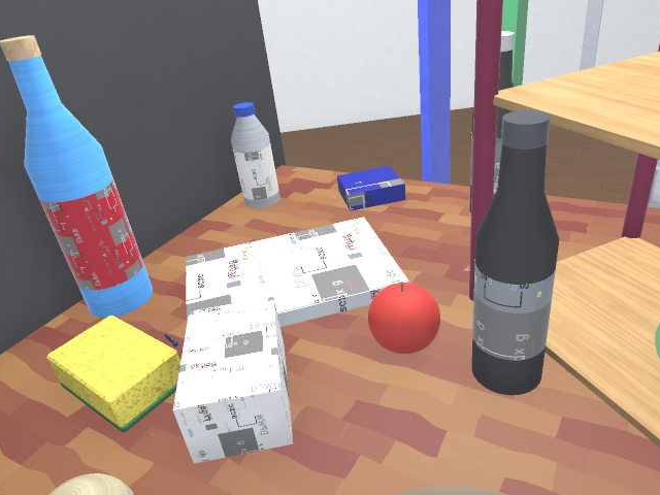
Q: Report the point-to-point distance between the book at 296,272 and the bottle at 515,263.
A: 0.29 m
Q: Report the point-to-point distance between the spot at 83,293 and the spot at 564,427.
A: 0.52 m
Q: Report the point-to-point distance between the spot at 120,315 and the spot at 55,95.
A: 0.25 m
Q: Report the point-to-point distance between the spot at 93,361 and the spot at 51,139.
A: 0.22 m
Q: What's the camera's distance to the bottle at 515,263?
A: 0.37 m
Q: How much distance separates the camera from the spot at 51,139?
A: 0.51 m
